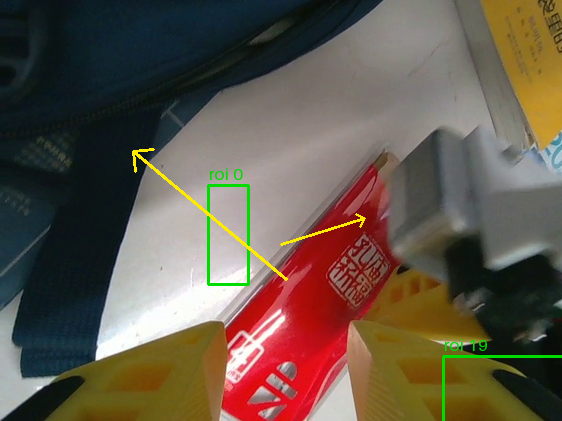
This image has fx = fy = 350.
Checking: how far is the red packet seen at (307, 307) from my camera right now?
approximately 18.4 cm
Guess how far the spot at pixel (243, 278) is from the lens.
approximately 17.2 cm
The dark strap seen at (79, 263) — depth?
approximately 12.6 cm
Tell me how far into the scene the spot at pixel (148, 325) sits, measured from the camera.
approximately 15.4 cm
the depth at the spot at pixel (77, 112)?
approximately 10.4 cm
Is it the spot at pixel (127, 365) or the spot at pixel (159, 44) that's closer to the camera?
the spot at pixel (127, 365)
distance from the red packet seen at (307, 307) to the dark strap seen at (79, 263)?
approximately 11.0 cm
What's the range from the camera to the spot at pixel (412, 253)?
approximately 8.9 cm
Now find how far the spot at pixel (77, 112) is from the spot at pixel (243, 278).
approximately 10.2 cm
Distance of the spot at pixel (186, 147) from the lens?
approximately 15.0 cm
